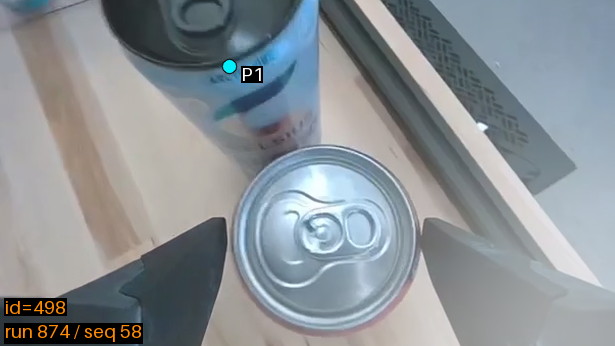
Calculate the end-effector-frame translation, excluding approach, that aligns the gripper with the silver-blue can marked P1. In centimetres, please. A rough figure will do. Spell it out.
Three centimetres left / five centimetres up
